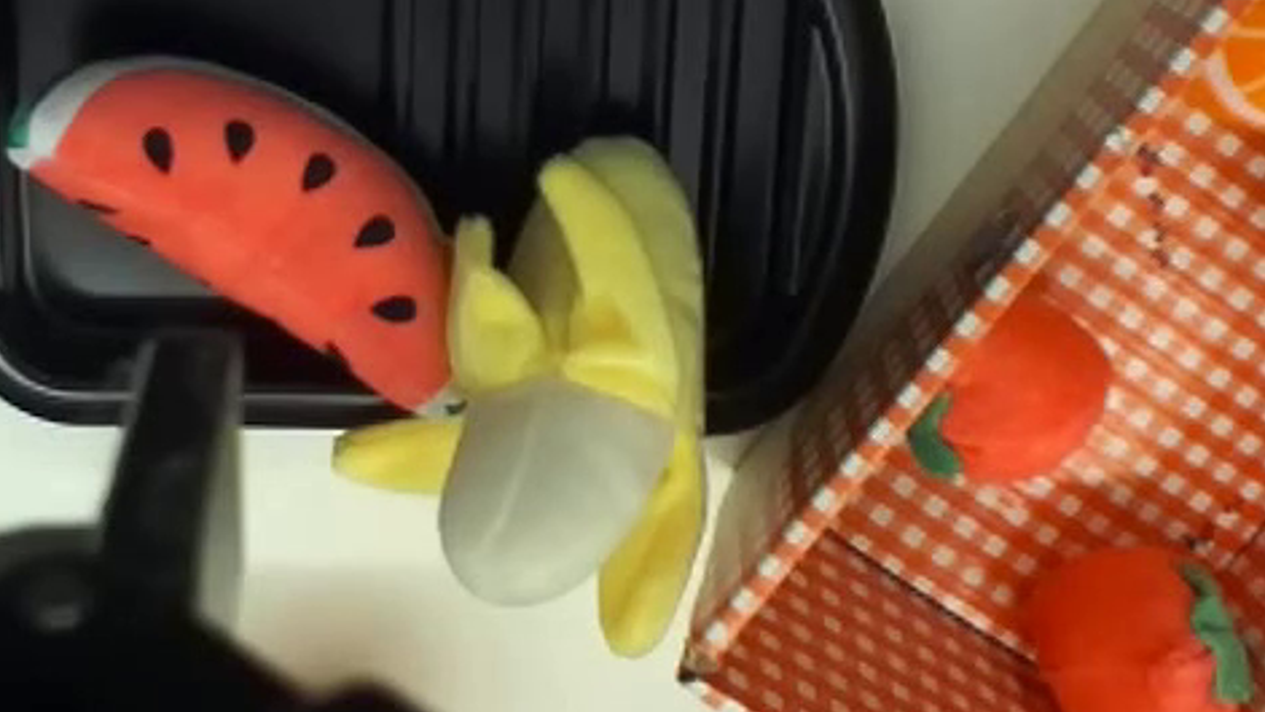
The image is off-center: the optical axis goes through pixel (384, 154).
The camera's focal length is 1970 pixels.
Estimate the camera-relative 3D coordinates of the red toy watermelon slice. Units: millimetres. Axes: x right, y down, z forward.
(-39, 6, 493)
Hey, could you tell me where the little orange toy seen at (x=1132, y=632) sits relative to the gripper camera? Give me x, y, z in millimetres, with the axes defined as x right, y down, z forward.
(197, 126, 517)
